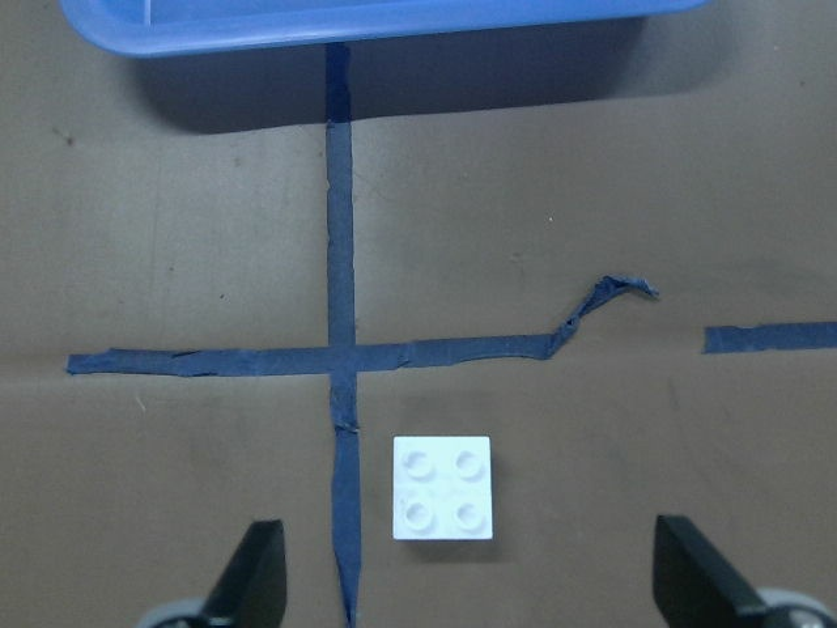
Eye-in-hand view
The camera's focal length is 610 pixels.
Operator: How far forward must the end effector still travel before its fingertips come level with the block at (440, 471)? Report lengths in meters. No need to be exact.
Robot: 0.04 meters
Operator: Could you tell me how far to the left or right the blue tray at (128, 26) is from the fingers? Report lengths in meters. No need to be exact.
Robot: Left by 0.12 meters
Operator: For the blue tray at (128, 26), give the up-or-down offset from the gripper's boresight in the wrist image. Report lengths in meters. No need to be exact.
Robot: Up by 0.15 meters
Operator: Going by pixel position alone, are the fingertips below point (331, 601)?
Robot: No
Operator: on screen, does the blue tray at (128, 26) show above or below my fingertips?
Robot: Above
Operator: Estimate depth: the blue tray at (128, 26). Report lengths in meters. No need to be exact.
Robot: 0.22 meters
